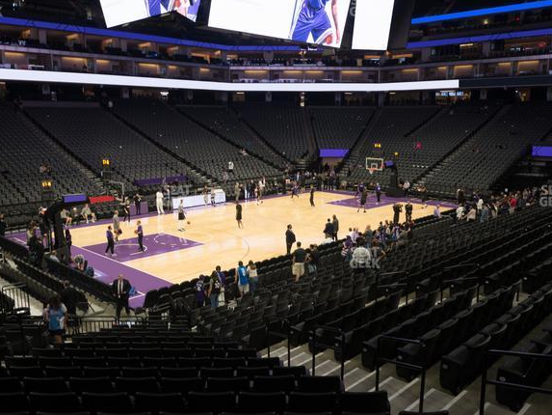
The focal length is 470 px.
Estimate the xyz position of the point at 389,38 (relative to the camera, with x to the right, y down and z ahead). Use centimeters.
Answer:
(824, -1225, 3430)

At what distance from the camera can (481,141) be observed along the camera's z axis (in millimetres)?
39552

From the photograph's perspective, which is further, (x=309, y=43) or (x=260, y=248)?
(x=309, y=43)

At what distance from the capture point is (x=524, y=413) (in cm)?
555

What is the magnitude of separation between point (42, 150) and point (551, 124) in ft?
126

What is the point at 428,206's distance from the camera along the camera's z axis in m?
33.0

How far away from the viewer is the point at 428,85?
149 feet

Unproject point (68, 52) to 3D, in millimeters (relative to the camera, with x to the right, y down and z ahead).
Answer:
(-16634, -12411, 37785)

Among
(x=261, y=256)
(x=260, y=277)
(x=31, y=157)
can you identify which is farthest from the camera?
(x=31, y=157)

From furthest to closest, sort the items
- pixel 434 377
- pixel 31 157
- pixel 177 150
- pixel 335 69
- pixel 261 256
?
pixel 335 69, pixel 177 150, pixel 31 157, pixel 261 256, pixel 434 377

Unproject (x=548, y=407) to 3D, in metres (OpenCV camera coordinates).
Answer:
(3.26, 2.39, 5.61)

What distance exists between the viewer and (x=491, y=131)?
40.0 m

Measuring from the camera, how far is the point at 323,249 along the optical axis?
745 inches

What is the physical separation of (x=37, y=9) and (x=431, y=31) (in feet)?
119

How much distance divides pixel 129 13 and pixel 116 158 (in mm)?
10407

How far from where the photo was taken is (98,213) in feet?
91.3

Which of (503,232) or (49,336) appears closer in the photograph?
(49,336)

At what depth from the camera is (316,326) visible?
7.49m

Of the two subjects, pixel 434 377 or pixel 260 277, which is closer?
pixel 434 377

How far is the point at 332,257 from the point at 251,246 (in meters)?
4.78

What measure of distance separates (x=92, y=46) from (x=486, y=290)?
40.6m

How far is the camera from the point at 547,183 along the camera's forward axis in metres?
31.5

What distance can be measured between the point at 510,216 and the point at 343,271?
11.2 meters
